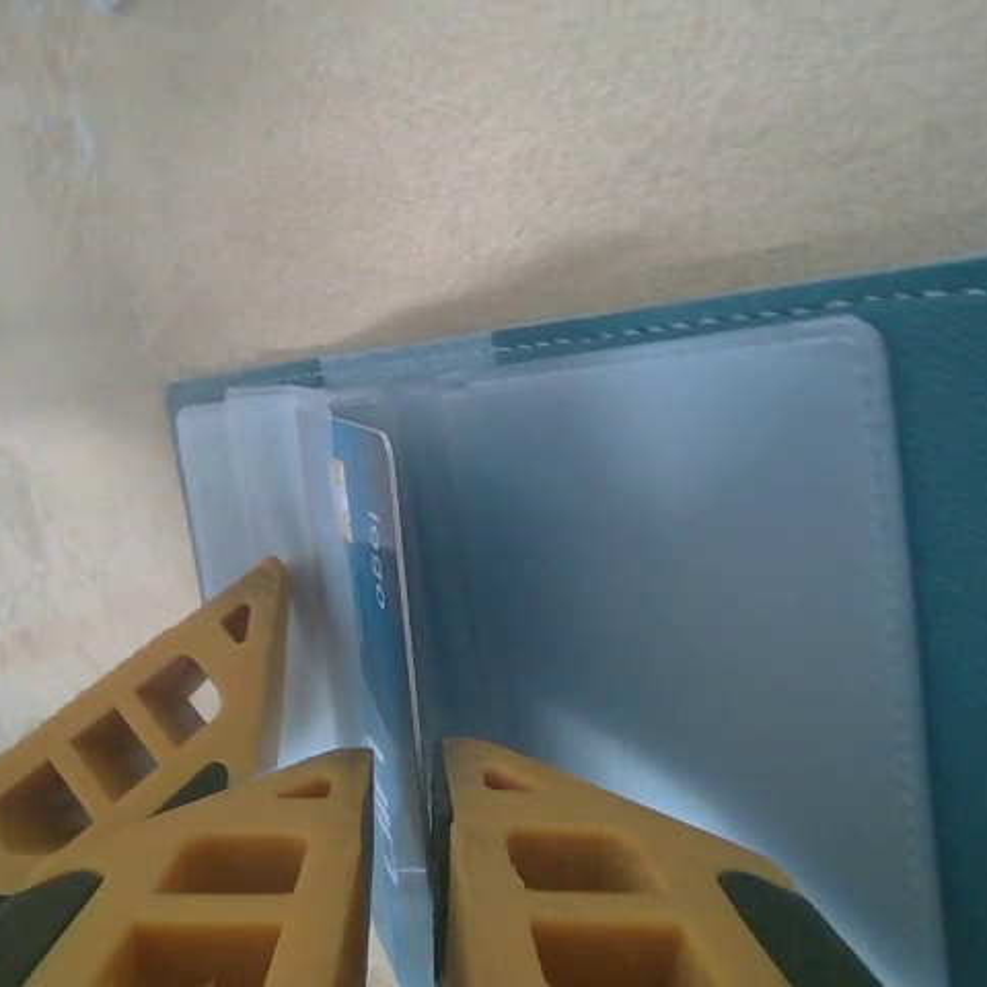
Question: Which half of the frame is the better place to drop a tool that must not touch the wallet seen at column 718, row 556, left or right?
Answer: left

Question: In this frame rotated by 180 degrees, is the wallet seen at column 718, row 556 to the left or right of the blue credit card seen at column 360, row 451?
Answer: left

